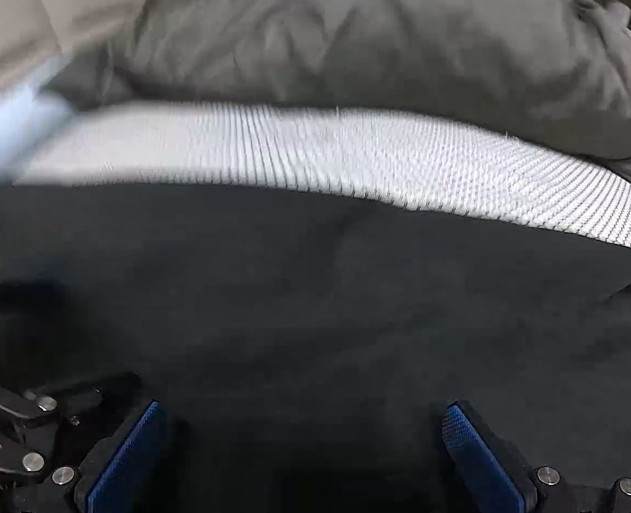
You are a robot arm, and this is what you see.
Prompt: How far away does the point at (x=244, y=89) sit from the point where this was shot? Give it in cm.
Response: 41.5 cm

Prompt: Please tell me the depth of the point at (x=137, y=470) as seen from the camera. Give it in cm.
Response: 7.1 cm

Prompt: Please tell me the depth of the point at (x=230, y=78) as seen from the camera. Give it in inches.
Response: 16.2 in

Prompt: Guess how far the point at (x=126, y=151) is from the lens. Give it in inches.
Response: 13.3 in

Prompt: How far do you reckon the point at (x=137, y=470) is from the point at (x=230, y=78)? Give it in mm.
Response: 466 mm

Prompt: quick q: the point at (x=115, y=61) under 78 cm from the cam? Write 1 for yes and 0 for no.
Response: 1

